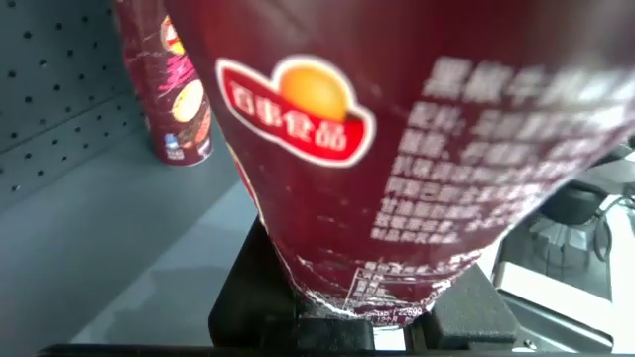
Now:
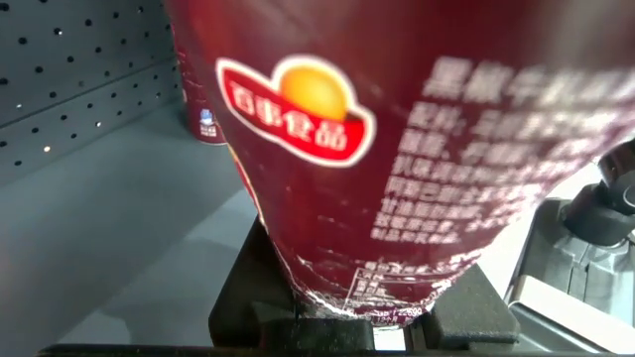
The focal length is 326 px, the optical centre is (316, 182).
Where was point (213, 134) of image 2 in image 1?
[181, 156]
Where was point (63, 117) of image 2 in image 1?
[28, 155]
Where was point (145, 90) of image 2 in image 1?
[110, 121]
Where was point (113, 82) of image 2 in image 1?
[76, 117]
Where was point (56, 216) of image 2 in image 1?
[27, 253]
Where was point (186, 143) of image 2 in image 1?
[155, 168]
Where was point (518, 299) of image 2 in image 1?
[500, 285]
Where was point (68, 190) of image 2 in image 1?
[39, 227]
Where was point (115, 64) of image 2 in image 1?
[76, 100]
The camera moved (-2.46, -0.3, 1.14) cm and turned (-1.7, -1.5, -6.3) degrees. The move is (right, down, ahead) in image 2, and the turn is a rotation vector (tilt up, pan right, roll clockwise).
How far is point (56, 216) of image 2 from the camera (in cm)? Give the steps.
Match in image 1: (27, 253)
Lens distortion: small
Without the rotation = (27, 253) rotated by (1.7, 1.5, 6.3) degrees = (38, 211)
Shift in x = 38 - 56 = -18 px
Pixels from centre = 38 - 316 = -278 px
Depth = (focal length · move right - pixels from centre · move ahead) / shift = (326 · (-2.46) - (-278) · 1.14) / (-18) = (-801.96 - (-316.92)) / (-18) = -485.04 / (-18) = 26.9 cm
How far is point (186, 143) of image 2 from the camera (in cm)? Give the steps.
Match in image 1: (155, 168)
Lens distortion: small
Without the rotation = (155, 168) rotated by (1.7, 1.5, 6.3) degrees = (168, 142)
Shift in x = 168 - 186 = -18 px
Pixels from centre = 168 - 316 = -148 px
Depth = (focal length · move right - pixels from centre · move ahead) / shift = (326 · (-2.46) - (-148) · 1.14) / (-18) = (-801.96 - (-168.72)) / (-18) = -633.24 / (-18) = 35.2 cm
